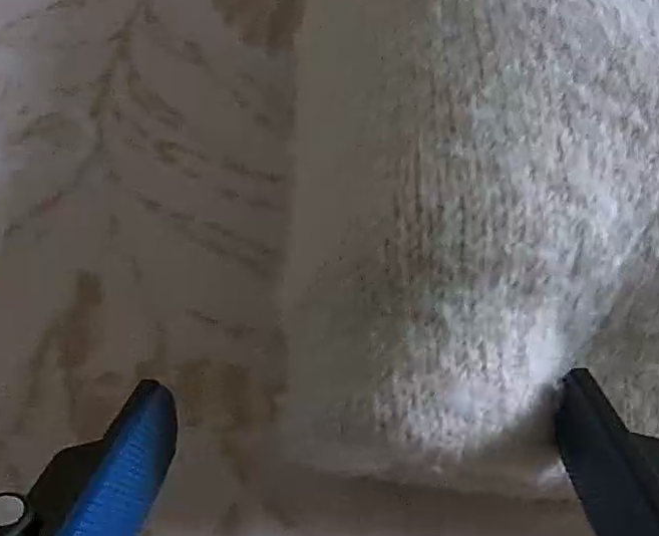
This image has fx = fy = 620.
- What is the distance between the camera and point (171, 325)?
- 156 millimeters.
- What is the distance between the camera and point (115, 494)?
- 89 millimeters.
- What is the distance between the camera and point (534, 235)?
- 108 millimeters.
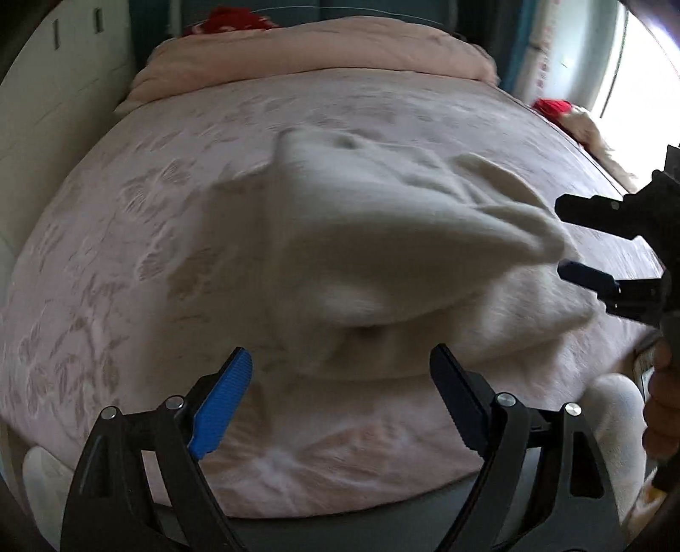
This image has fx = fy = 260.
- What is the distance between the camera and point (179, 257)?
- 226 millimeters.
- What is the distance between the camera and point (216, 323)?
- 188 millimeters.
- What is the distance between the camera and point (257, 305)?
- 200 millimeters.
